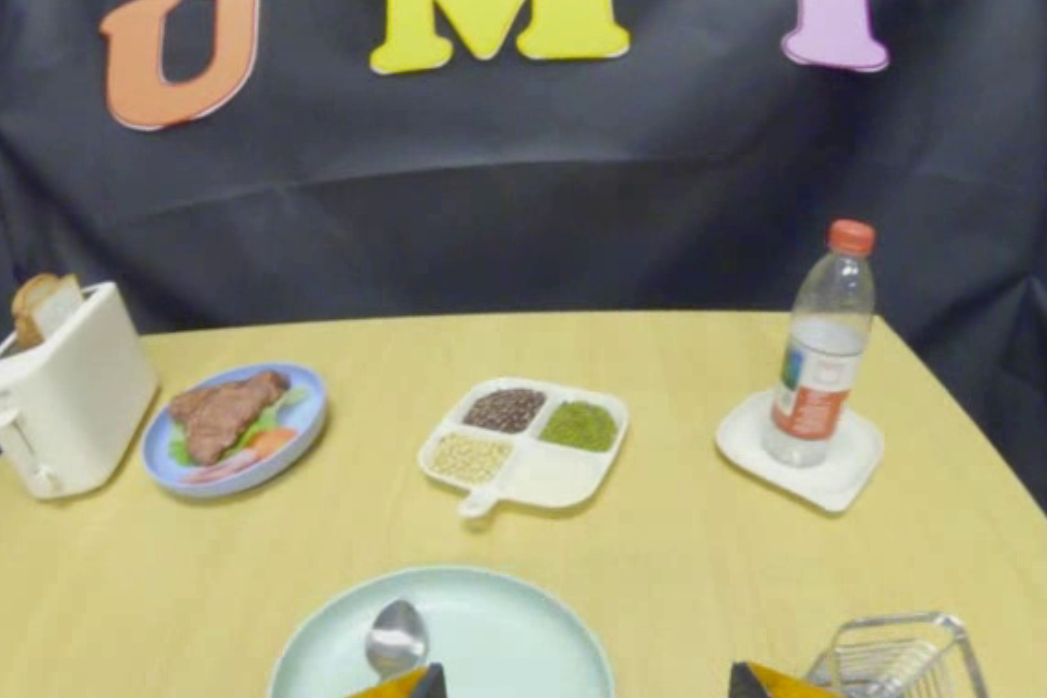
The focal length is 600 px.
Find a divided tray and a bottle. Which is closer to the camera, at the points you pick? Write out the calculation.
Divided tray: at (527, 447), depth ~ 50.1 cm
Bottle: at (822, 348), depth ~ 42.4 cm
Comparison: 42.4 < 50.1
Answer: bottle
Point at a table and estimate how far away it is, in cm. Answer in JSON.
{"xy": [682, 554], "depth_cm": 42.1}
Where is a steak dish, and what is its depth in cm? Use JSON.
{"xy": [237, 429], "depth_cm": 48.9}
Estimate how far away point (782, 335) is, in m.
0.706
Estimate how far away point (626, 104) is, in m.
0.703
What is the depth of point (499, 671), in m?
0.329
